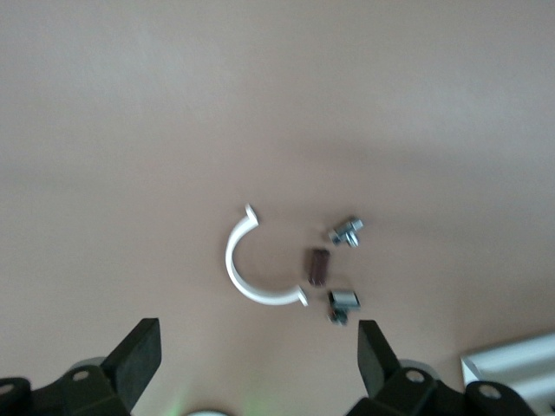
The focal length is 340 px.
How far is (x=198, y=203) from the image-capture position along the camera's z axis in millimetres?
546

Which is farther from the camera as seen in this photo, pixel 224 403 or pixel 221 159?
pixel 224 403

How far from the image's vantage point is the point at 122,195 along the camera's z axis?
1.754 ft

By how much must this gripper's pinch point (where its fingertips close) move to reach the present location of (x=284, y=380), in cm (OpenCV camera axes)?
(1.8, 27.2, 49.9)

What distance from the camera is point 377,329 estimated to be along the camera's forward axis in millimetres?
151

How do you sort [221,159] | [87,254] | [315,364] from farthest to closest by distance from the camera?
1. [315,364]
2. [87,254]
3. [221,159]

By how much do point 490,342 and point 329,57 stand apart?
625mm

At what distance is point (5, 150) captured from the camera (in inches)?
19.84

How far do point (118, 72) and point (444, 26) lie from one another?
479 mm

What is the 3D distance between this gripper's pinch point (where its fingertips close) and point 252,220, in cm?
38.4

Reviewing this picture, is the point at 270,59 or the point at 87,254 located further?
the point at 87,254

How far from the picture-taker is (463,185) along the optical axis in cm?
56.3

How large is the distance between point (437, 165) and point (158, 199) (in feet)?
1.50

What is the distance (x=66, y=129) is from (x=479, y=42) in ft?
2.08

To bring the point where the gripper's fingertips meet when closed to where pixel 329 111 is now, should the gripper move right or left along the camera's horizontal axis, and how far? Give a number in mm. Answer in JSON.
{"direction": "right", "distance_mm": 85}

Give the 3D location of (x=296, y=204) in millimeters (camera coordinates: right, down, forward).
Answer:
(26, -13, 556)

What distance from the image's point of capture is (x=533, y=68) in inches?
20.21

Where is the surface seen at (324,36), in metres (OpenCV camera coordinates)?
(0.064, -0.253, 0.482)

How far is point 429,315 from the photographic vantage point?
2.096 ft

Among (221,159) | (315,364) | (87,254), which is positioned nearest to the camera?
(221,159)

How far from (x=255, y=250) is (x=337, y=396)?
14.48 inches

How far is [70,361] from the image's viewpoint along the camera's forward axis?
0.62 m

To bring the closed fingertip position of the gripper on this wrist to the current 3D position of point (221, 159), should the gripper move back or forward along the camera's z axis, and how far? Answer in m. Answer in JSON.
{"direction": "forward", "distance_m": 0.363}

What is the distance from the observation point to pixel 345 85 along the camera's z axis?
0.51 m

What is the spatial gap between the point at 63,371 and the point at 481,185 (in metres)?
0.83

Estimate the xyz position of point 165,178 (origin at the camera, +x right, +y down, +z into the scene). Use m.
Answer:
(-0.182, -0.052, 0.531)

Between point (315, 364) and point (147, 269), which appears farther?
point (315, 364)
